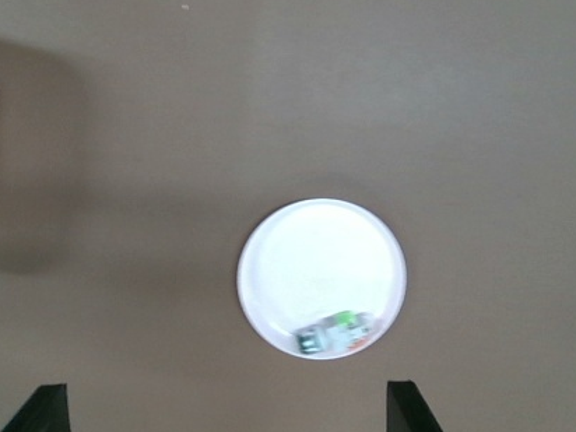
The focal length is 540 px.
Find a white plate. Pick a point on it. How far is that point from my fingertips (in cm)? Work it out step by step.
Where the fingertips would meet: at (227, 393), depth ~ 16.4 cm
White plate: at (320, 257), depth ~ 61.4 cm
Forward = object depth - fingertip depth = 61.4 - 16.4 = 45.0 cm
Right of the fingertips ~ 7.6 cm
Down from the fingertips ~ 1.0 cm
Straight-line distance = sqrt(forward**2 + right**2 + down**2) = sqrt(45.0**2 + 7.6**2 + 1.0**2) = 45.6 cm
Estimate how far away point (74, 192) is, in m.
0.614
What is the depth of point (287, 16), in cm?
58.7
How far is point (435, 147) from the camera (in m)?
0.600
